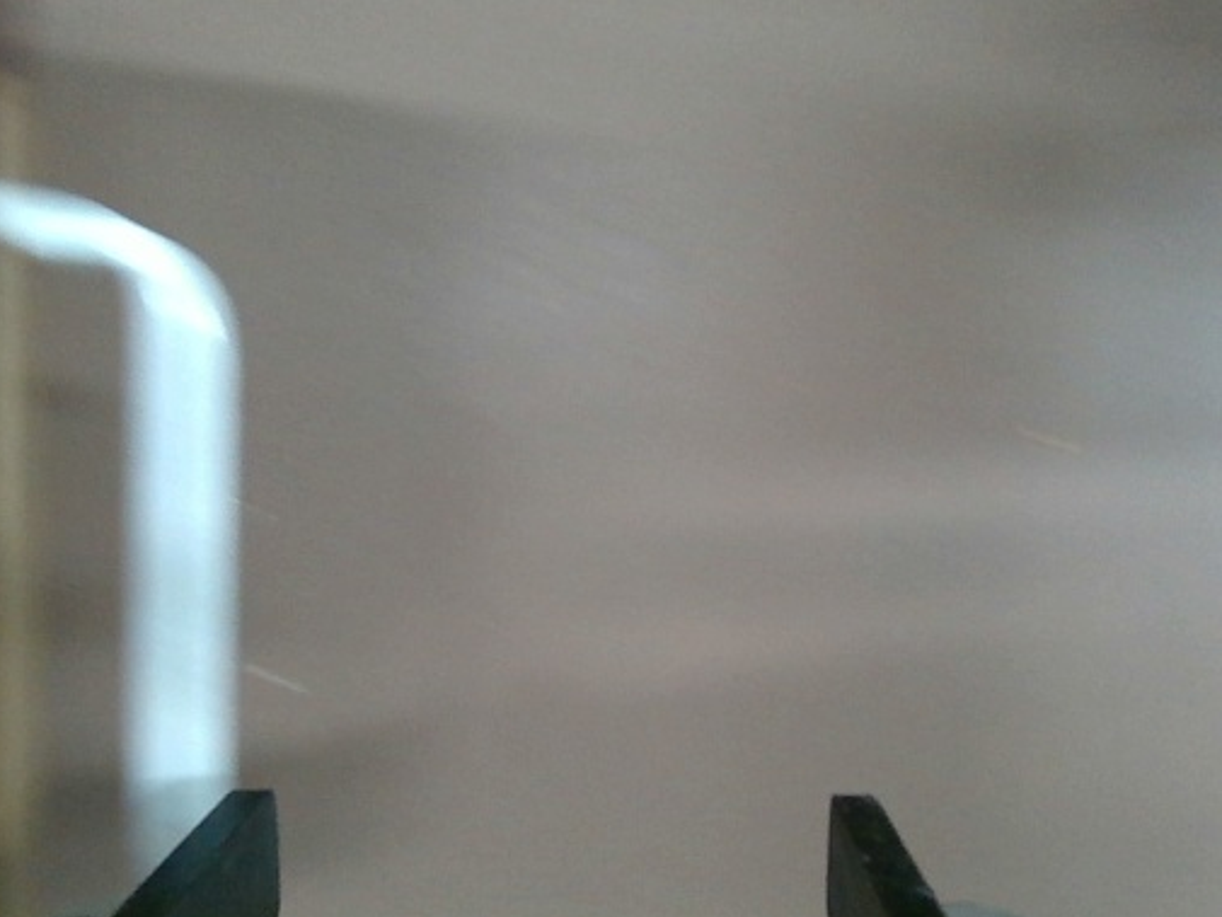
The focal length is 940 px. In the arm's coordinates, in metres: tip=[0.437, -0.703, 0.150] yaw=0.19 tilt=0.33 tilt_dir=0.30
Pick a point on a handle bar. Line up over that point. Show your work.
Handle bar: pixel (175, 473)
Going straight down, the gripper lands at: (430, 672)
Offset right in the image ≈ -0.075 m
Offset up in the image ≈ 0.069 m
Image right, in the arm's axes = (cos(yaw), sin(yaw)) = (cos(0.19), sin(0.19)) = (0.982, 0.189)
Image up, in the arm's axes = (-sin(yaw), cos(yaw)) = (-0.189, 0.982)
Move = offset right · image right + offset up · image up = -0.075 · (0.982, 0.189) + 0.069 · (-0.189, 0.982) = (-0.087, 0.054) m
Target = tip + move = (0.437, -0.703) + (-0.087, 0.054) = (0.350, -0.649) m
Length of the move = √((-0.087)² + 0.054²) = 0.102 m
Lined up already (within 0.02 m)? 0.102 ≥ 0.02, so no
